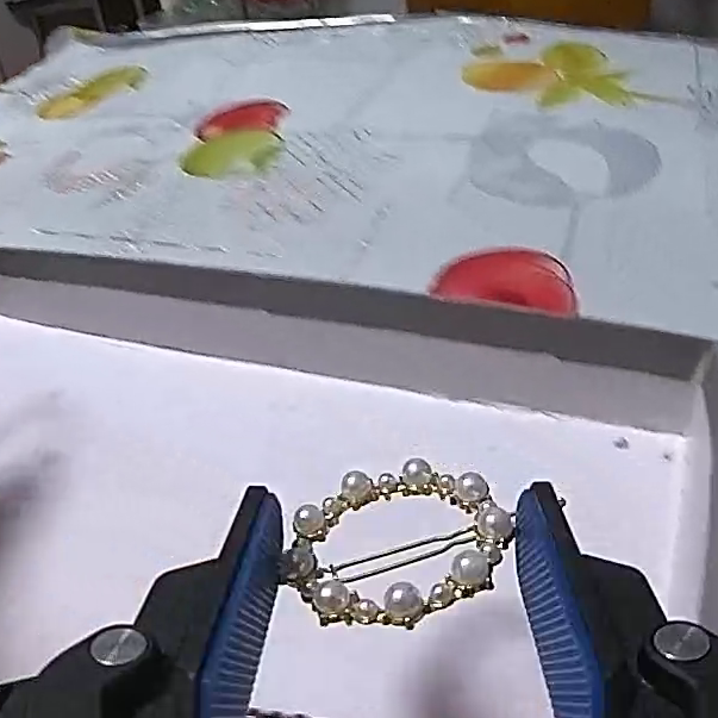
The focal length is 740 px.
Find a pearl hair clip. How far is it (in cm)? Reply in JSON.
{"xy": [325, 582], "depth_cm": 12.3}
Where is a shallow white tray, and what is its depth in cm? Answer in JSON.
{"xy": [113, 400], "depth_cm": 23.7}
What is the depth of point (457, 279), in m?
0.271
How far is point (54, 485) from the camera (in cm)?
21.0
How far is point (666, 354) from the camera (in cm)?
18.2
